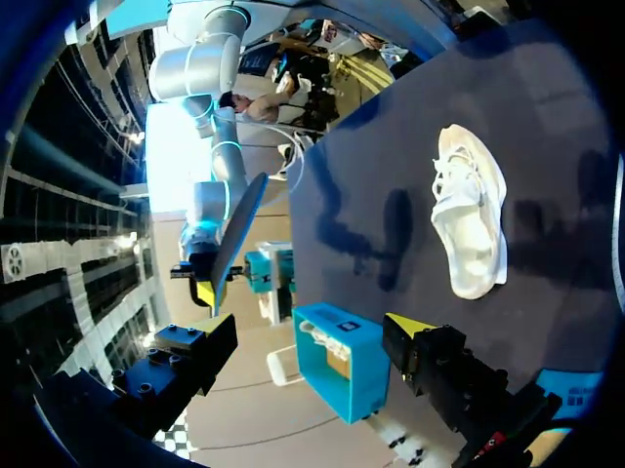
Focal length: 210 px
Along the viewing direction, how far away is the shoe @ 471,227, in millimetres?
Approx. 226 mm
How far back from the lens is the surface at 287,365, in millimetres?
Approx. 2164 mm
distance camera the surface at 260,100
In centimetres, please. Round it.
Approx. 150 cm
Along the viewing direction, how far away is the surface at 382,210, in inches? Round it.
Approx. 20 in
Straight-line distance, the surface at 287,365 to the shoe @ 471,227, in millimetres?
Approx. 2530 mm
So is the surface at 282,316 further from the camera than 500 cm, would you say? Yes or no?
No
